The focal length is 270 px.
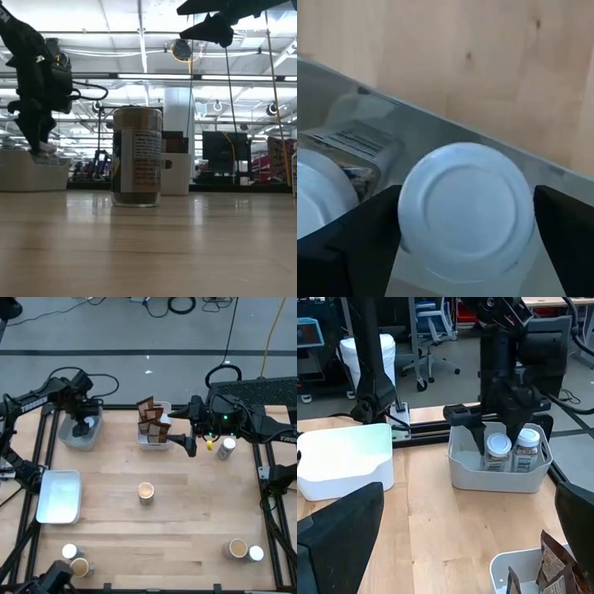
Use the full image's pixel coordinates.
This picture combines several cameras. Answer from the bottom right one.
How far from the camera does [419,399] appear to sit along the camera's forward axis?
104.48 inches

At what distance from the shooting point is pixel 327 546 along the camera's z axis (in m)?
0.065

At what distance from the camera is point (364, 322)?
48.4cm

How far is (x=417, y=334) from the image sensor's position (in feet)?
9.503

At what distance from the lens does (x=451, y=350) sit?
12.664 ft

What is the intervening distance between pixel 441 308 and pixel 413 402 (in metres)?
1.093

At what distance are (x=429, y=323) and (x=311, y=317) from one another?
1152mm

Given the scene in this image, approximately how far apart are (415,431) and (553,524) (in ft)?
1.271

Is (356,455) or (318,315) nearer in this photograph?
(356,455)

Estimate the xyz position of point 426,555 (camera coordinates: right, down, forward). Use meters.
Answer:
(-0.030, 0.177, 0.425)

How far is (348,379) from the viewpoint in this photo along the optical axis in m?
2.734

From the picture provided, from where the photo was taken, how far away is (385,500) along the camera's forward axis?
521mm

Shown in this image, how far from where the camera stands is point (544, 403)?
442mm

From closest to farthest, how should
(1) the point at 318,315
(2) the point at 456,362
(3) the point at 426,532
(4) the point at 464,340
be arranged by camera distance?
1. (3) the point at 426,532
2. (1) the point at 318,315
3. (2) the point at 456,362
4. (4) the point at 464,340

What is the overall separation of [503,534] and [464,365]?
10.340 ft

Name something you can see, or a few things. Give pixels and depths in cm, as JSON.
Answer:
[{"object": "jar", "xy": [497, 449], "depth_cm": 47.6}]

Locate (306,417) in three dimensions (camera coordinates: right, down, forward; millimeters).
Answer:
(-1256, -250, 2387)

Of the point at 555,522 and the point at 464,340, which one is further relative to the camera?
the point at 464,340
